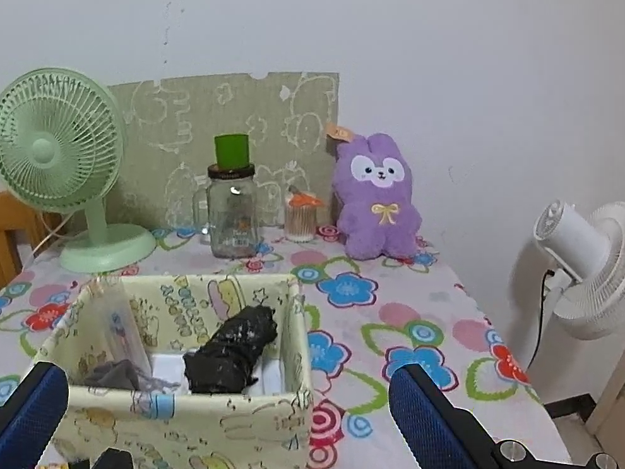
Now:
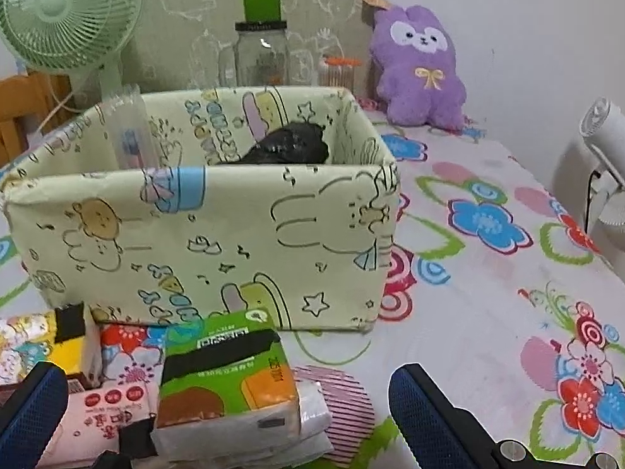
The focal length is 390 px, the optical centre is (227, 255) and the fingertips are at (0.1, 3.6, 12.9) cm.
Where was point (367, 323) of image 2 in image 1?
out of view
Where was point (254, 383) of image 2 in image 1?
out of view
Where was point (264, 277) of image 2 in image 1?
[218, 453]
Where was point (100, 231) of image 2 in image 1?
[102, 422]
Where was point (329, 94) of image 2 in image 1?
[280, 281]
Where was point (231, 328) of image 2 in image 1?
out of view
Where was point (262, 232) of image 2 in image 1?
[215, 432]
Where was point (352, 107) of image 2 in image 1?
[294, 305]
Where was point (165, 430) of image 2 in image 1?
out of view
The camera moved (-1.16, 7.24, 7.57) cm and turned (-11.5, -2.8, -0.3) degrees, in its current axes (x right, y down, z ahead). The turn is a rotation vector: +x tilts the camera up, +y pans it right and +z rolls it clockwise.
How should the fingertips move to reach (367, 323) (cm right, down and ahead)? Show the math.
Same point in image 1: out of view, so can't triangulate
Depth ≈ 19.4 cm
Right of the camera ≈ 7.3 cm
Down from the camera ≈ 3.5 cm
Offset = (right, down, depth) - fingertips = (7.3, 3.5, 19.4) - (0.1, 3.6, 12.9) = (7.2, -0.1, 6.5) cm
Between the fingers? no
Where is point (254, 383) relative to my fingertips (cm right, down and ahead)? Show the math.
Same point in image 1: out of view, so can't triangulate
Depth ≈ 13.8 cm
Right of the camera ≈ 1.0 cm
Down from the camera ≈ 4.7 cm
Offset = (right, down, depth) - fingertips = (1.0, 4.7, 13.8) - (0.1, 3.6, 12.9) = (0.9, 1.1, 0.9) cm
Between the fingers? maybe
